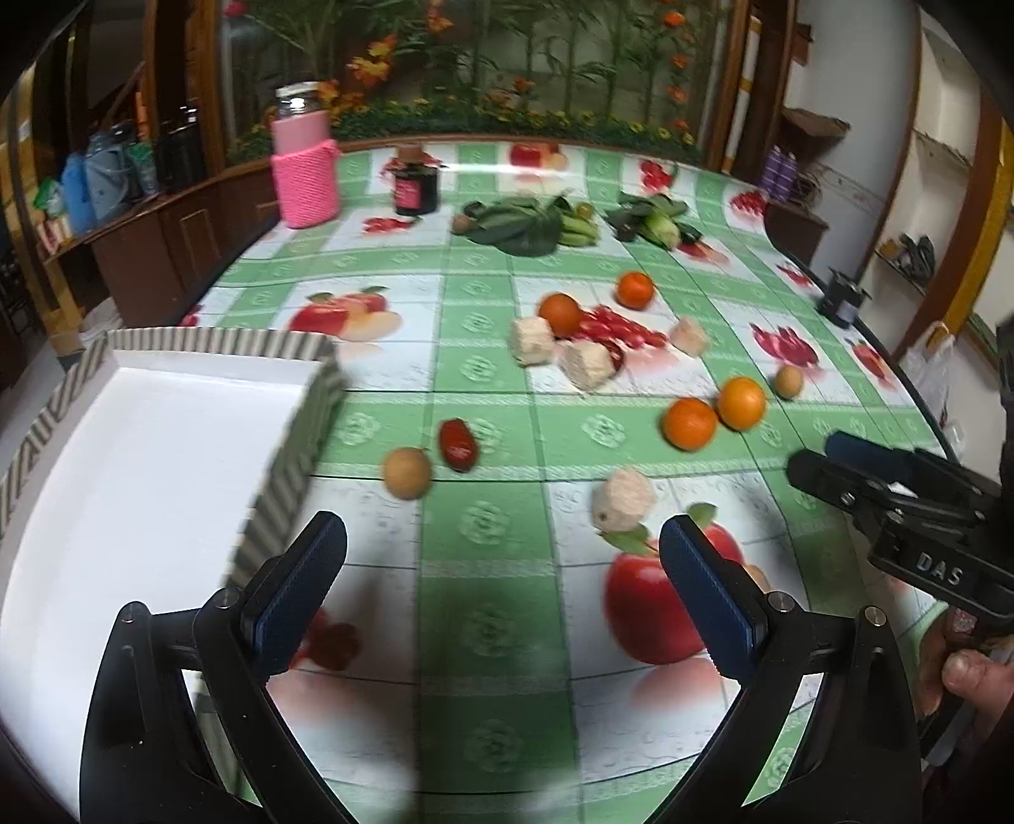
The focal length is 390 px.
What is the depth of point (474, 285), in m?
0.306
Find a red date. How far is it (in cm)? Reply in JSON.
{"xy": [458, 444], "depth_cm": 18.1}
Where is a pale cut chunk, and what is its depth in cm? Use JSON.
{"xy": [623, 499], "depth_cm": 15.9}
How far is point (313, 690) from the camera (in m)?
0.110
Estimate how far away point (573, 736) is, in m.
0.107
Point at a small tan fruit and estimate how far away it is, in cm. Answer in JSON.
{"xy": [407, 473], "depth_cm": 16.3}
